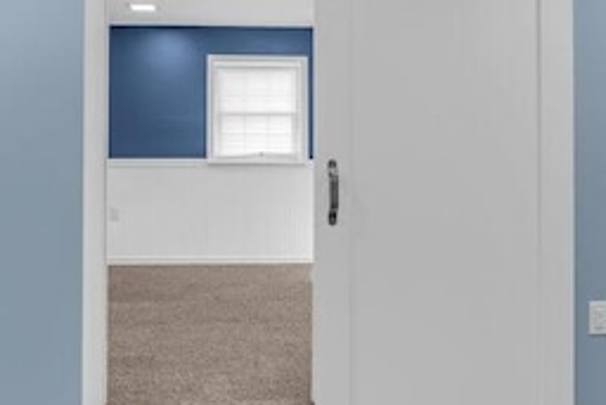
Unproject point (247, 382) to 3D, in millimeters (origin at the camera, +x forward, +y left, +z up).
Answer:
(3674, 250, -795)

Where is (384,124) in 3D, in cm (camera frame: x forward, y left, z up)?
(288, -29, 28)

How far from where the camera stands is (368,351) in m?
2.93

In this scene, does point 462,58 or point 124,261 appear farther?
point 124,261

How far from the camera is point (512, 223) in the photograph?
295cm

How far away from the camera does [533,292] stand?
2.97 metres

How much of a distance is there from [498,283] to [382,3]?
1083 mm

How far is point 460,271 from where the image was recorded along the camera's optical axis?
2939mm

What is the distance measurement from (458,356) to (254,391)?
39.0 inches

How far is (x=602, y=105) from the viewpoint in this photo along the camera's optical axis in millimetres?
2999

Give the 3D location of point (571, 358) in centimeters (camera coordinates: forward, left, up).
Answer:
(300, -97, -56)

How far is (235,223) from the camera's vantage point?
7367 mm

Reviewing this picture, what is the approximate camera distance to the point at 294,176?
7.40 metres

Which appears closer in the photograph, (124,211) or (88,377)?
(88,377)

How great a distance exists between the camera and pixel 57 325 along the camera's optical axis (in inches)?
113

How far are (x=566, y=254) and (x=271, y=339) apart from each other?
1.96 metres

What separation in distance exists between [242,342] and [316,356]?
1.49 meters

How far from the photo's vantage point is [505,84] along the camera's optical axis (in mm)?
2901

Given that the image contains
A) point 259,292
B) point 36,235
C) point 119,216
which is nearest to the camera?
point 36,235

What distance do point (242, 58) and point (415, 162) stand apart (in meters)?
4.75

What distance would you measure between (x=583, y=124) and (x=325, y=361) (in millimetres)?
1277

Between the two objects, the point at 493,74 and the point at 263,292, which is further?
the point at 263,292

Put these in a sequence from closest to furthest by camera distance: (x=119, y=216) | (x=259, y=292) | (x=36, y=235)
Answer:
(x=36, y=235), (x=259, y=292), (x=119, y=216)
